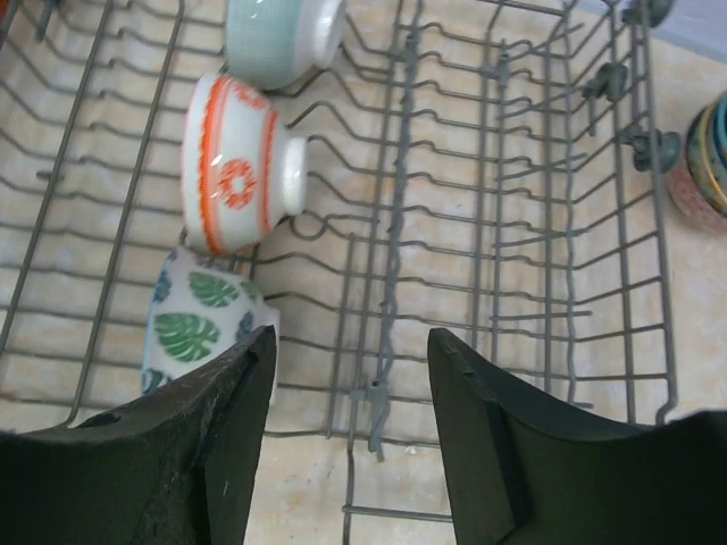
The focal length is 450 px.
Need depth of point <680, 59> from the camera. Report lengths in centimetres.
Roughly 42.8 cm
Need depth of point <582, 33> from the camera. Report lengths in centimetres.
Roughly 42.1 cm
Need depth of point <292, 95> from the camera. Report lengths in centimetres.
Roughly 36.7 cm
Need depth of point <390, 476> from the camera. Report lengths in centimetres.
Roughly 30.7 cm
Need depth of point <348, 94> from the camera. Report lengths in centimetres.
Roughly 37.6 cm
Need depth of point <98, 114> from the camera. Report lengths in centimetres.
Roughly 35.0 cm
